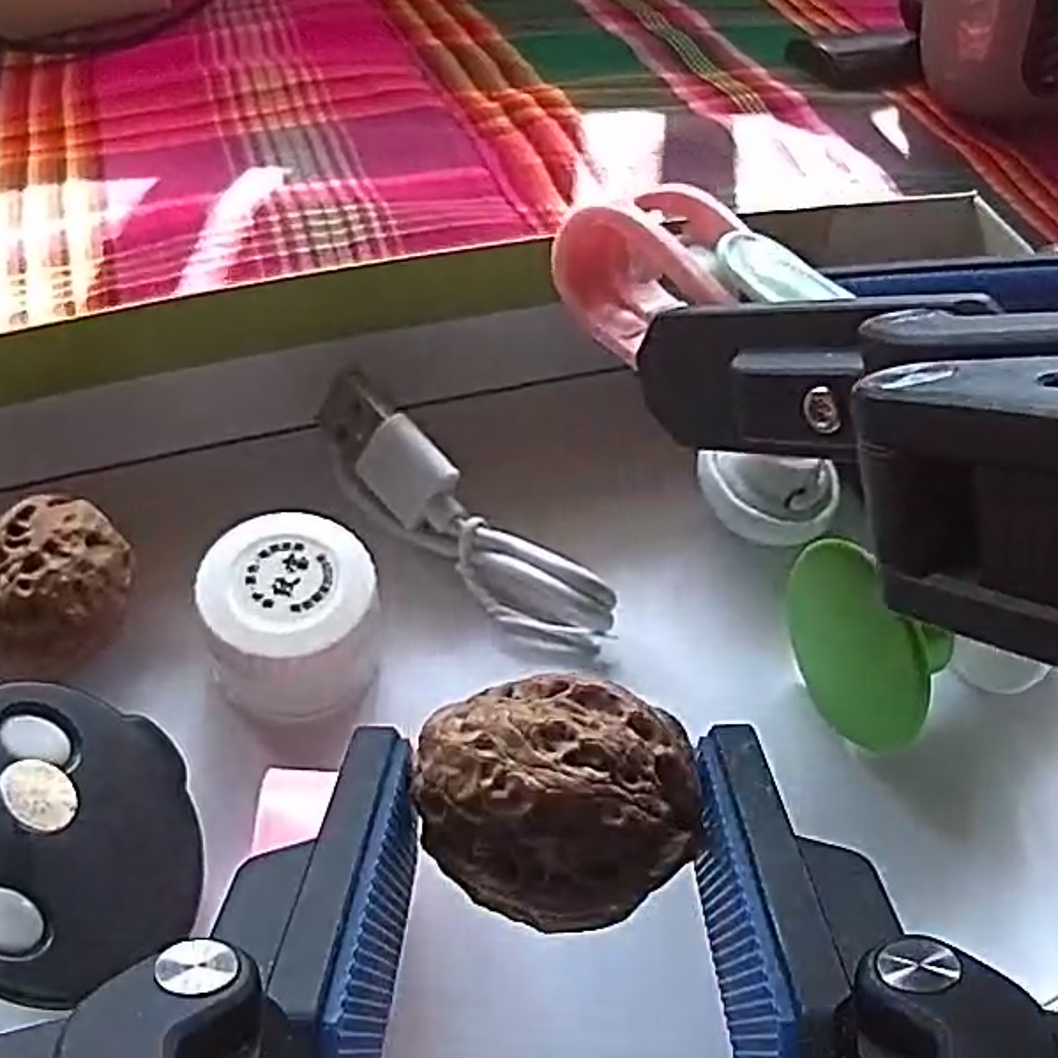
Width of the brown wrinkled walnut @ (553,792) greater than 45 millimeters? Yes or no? no
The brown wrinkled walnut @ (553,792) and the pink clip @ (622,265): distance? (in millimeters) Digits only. 80
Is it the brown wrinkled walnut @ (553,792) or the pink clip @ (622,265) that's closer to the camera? brown wrinkled walnut
